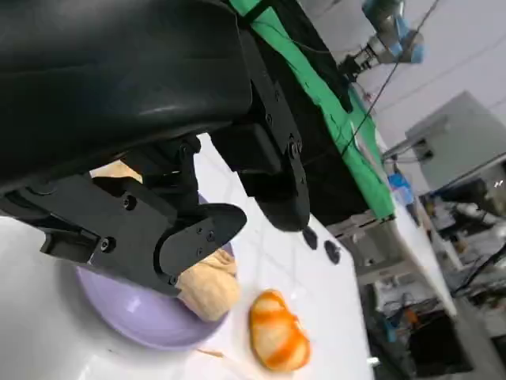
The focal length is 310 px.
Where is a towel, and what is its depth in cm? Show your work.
Pixel: (208, 286)
Endpoints: (188, 307), (235, 263)
Apparent size = √((235 - 188)² + (307 - 263)²) = 64 px
True size ≈ 6.5 cm
Depth = focal length × true size / apparent size = 310 × 6.5 / 64 = 31.5 cm
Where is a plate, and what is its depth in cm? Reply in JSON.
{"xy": [145, 321], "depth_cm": 28.7}
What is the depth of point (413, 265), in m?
1.10
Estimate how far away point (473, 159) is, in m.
1.12
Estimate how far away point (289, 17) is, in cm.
111.6
